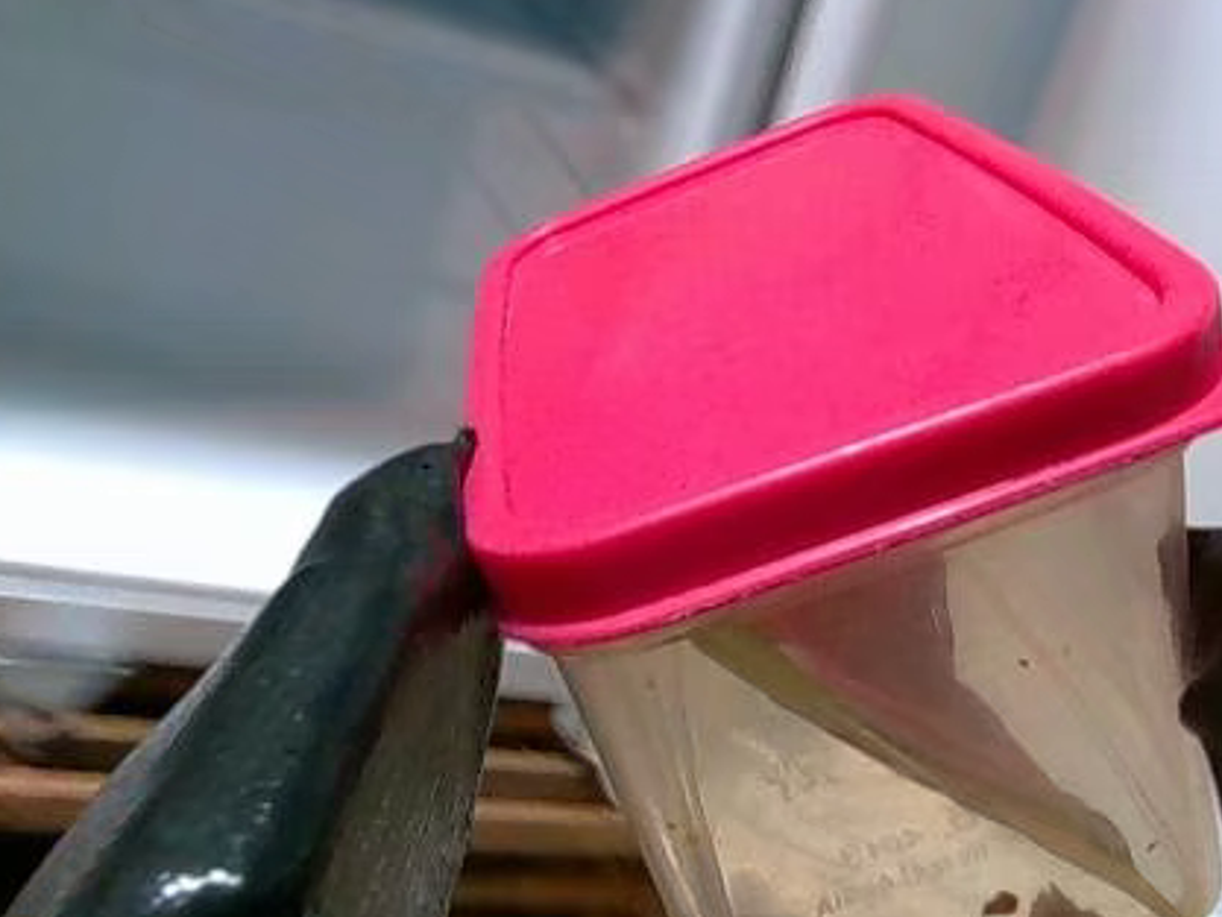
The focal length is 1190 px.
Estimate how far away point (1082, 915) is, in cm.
11.8
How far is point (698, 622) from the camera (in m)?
0.09
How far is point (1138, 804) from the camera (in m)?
0.11
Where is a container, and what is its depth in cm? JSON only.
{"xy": [836, 402], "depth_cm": 8.8}
